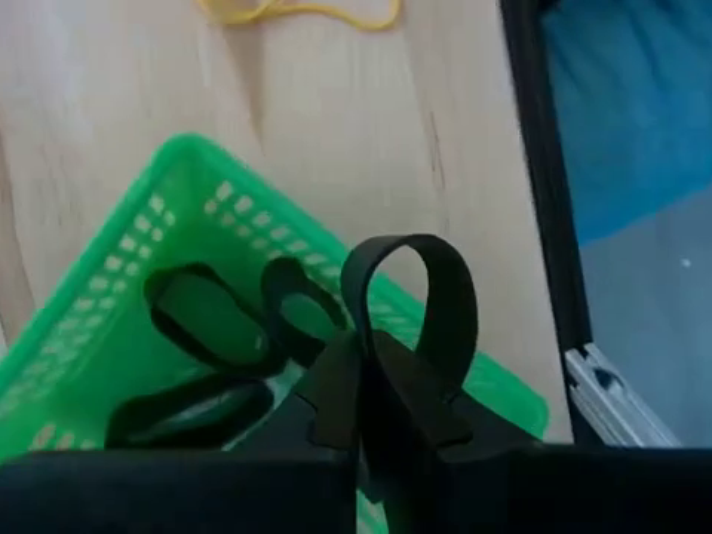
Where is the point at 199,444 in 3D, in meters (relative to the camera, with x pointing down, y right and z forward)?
(0.065, -0.057, 0.170)

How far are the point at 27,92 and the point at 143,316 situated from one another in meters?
0.087

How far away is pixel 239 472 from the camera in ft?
0.112

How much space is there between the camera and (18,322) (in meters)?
0.158

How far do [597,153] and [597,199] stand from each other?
0.040 metres

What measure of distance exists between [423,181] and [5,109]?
16.0 cm

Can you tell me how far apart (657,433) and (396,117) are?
0.184 m

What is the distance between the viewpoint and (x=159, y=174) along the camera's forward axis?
0.120m

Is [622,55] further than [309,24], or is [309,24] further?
[622,55]

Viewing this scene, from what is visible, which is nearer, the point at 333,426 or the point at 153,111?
the point at 333,426

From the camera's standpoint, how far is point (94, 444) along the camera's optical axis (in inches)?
6.38

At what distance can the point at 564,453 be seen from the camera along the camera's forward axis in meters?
0.037

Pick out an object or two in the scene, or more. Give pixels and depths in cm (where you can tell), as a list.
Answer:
- green basket (66, 399): 15.9 cm
- yellow band (294, 12)
- black rubber band (414, 303)

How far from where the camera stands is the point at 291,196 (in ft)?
0.629

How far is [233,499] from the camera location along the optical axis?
0.035 m

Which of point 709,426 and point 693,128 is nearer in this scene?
point 693,128

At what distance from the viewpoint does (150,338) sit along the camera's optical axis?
6.73 inches

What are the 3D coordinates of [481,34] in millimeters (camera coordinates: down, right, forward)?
(-104, 56, 220)
